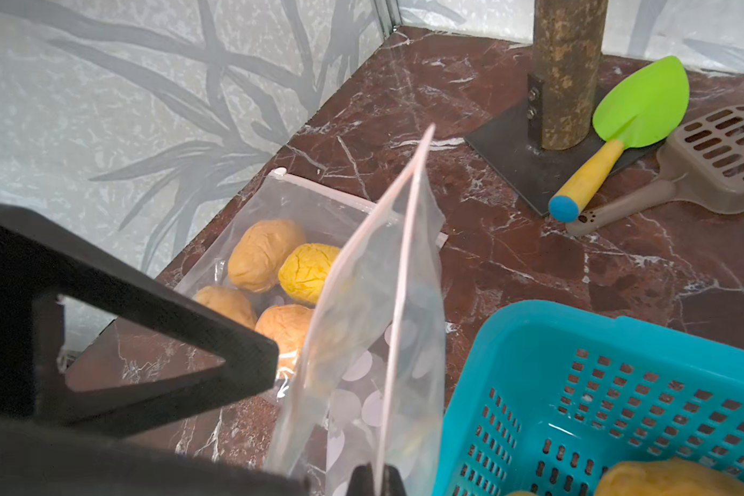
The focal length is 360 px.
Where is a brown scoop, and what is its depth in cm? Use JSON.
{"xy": [736, 159], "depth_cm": 29.3}
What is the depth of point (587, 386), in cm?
21.8
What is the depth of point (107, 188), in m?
0.481
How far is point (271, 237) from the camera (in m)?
0.386
